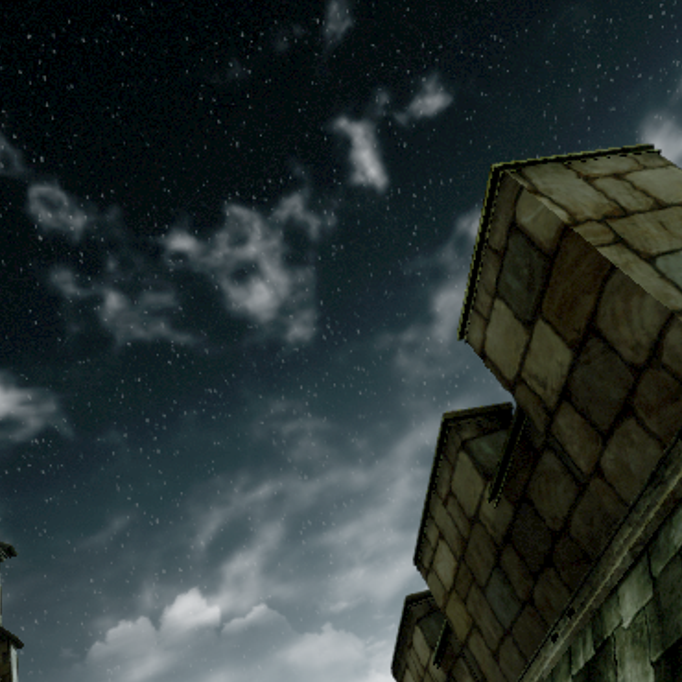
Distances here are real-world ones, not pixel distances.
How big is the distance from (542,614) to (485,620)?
1.17 m

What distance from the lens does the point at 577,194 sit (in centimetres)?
331

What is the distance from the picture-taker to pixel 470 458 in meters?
4.84

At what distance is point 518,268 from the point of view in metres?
3.51

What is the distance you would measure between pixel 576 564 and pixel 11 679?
97.3 ft

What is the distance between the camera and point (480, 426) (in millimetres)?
5054

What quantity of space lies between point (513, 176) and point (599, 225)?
2.15 feet

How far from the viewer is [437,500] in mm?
5696

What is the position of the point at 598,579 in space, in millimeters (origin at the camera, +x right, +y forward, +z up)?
(1535, 3260, -1420)

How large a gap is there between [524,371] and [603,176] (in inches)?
52.0

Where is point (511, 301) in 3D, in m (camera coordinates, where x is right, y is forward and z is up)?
(1.11, 3.66, 0.25)

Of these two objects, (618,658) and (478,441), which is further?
(478,441)

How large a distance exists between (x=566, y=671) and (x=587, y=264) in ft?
8.45

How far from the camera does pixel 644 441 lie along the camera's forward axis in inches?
111

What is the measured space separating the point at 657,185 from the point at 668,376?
1492mm

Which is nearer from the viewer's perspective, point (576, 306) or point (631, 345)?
point (631, 345)

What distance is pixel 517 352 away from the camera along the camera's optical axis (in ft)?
12.2

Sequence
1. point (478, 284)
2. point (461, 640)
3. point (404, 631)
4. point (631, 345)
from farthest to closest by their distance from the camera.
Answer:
point (404, 631) > point (461, 640) > point (478, 284) > point (631, 345)

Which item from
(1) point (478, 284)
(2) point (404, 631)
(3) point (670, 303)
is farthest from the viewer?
(2) point (404, 631)

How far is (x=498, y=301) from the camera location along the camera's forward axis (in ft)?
12.5

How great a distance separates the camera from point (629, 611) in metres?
2.70

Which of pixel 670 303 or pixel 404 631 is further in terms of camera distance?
pixel 404 631

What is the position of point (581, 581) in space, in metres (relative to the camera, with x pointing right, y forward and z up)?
(1.58, 3.59, -1.57)
